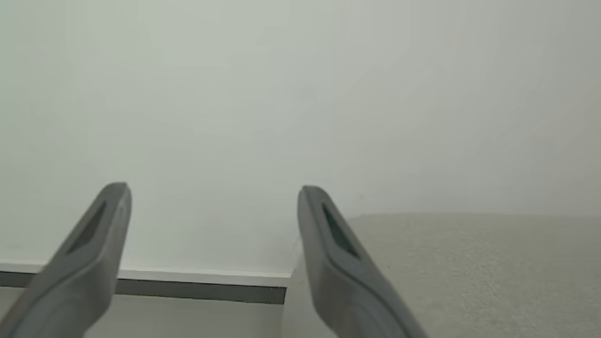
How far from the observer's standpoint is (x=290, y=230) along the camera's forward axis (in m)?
0.83

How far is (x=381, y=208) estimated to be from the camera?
82.9cm

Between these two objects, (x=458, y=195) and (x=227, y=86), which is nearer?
(x=227, y=86)

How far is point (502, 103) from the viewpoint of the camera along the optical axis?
0.78 meters

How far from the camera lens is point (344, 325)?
8.3 cm

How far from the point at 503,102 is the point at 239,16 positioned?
460mm

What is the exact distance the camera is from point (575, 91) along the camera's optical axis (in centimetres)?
77.8

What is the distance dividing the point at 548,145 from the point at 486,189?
123 mm

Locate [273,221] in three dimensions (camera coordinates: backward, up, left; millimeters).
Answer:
(-822, -101, 54)

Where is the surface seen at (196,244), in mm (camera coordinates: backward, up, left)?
(-825, -150, 206)

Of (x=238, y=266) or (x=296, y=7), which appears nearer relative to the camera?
(x=296, y=7)

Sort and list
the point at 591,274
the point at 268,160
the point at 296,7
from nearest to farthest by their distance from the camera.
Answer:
the point at 591,274 < the point at 296,7 < the point at 268,160

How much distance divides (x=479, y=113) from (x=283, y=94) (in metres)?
0.33

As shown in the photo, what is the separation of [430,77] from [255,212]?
38.0 cm

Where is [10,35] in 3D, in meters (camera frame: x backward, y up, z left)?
(-0.644, 0.229, 0.487)

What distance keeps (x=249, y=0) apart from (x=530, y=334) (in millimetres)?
566

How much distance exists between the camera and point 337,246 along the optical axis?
9.1cm

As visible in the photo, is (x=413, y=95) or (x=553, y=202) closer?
(x=413, y=95)

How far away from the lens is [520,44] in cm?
74.1

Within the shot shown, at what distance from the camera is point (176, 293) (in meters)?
0.86

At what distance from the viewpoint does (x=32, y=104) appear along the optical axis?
69.1 cm

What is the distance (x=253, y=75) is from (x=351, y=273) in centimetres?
66.1

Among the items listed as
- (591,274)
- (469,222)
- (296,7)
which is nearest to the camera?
(591,274)
